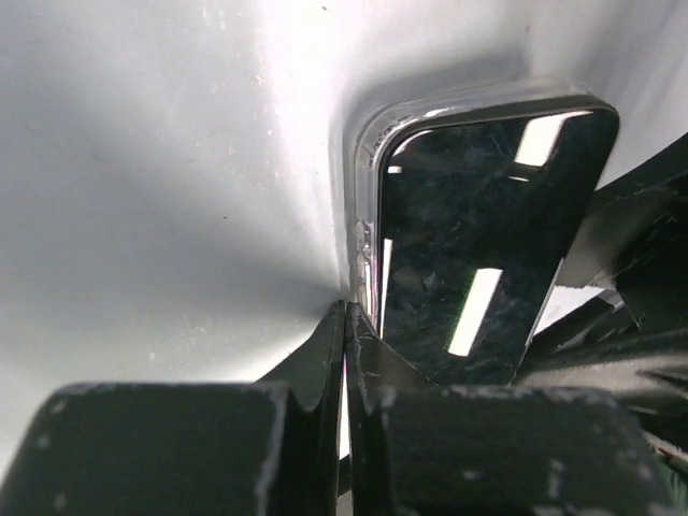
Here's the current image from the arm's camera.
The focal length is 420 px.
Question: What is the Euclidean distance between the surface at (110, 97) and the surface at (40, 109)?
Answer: The distance separating the surface at (110, 97) and the surface at (40, 109) is roughly 0.011 metres.

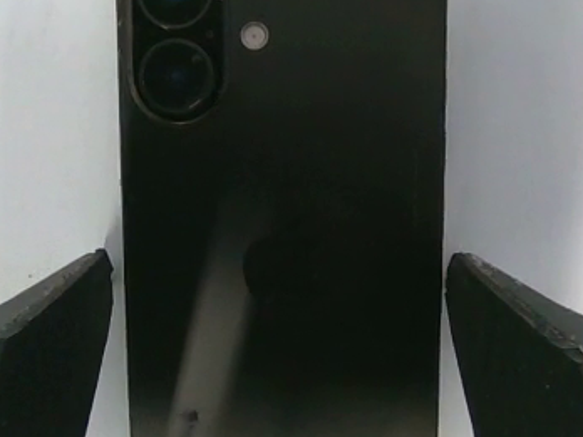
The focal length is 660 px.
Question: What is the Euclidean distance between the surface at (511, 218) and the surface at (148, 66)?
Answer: The distance separating the surface at (511, 218) and the surface at (148, 66) is roughly 0.089 metres.

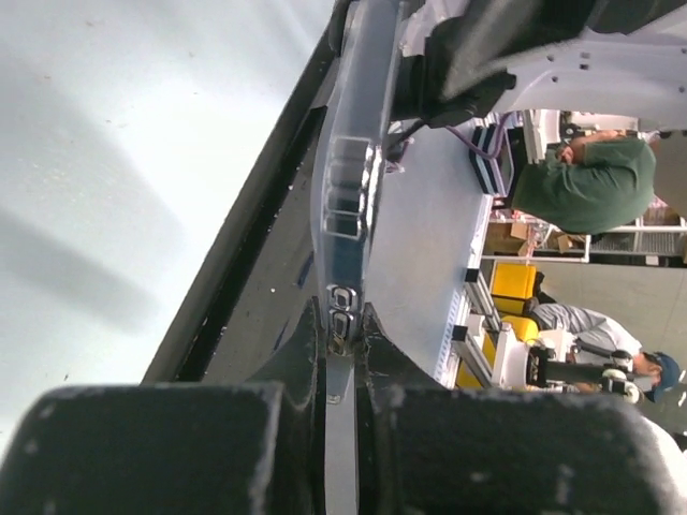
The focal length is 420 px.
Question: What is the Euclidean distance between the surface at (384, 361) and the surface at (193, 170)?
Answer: The distance separating the surface at (384, 361) and the surface at (193, 170) is roughly 0.236 metres.

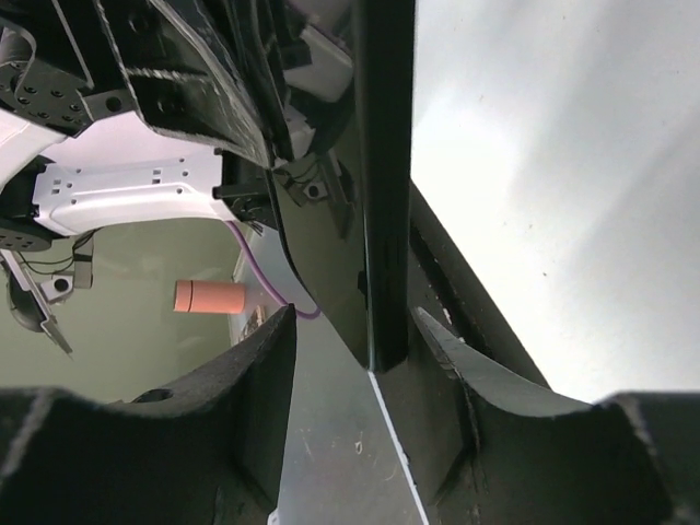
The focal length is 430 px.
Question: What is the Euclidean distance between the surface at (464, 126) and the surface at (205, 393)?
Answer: The distance separating the surface at (464, 126) and the surface at (205, 393) is roughly 0.332 metres.

